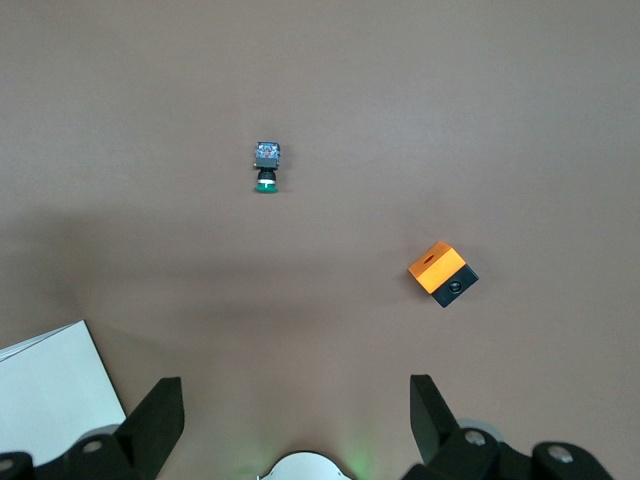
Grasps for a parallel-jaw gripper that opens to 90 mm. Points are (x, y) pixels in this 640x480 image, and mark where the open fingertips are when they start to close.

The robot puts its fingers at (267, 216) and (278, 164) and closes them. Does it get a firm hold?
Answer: No

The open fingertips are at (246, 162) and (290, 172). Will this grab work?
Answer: Yes

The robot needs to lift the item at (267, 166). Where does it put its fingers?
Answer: [[252, 165], [285, 168]]

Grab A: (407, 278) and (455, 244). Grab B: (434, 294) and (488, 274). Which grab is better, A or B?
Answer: A

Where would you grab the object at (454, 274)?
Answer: [[421, 293], [465, 255]]

